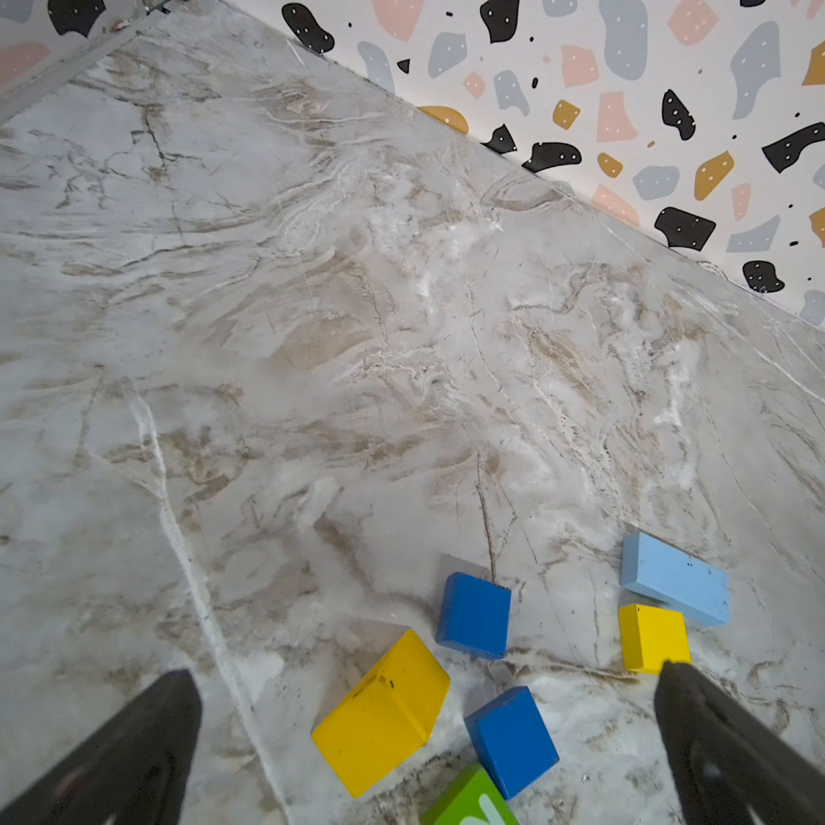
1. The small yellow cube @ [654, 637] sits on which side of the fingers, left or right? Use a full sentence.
Relative to the end effector, the small yellow cube @ [654, 637] falls on the right.
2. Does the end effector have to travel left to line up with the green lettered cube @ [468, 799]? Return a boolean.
False
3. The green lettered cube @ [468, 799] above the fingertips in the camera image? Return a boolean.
False.
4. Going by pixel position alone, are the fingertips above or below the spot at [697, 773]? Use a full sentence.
The fingertips appear above the spot at [697, 773] in the picture.
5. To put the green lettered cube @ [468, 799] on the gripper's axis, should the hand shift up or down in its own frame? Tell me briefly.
Go down.
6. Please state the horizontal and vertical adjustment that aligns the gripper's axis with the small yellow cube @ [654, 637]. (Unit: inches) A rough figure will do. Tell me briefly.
Go 5 inches right and 4 inches down.
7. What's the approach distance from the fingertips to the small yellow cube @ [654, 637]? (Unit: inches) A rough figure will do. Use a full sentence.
The remaining forward travel before the fingers are even with the small yellow cube @ [654, 637] is 4 inches.
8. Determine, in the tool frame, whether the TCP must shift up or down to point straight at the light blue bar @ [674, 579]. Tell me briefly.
Go down.
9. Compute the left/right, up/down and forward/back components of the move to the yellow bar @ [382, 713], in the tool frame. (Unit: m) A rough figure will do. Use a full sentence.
Move the gripper 0.02 metres left, 0.08 metres down and 0.05 metres forward.
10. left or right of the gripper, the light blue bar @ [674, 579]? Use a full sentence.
Relative to my fingers, the light blue bar @ [674, 579] is on my right.
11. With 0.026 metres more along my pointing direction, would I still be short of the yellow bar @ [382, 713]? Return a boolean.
True
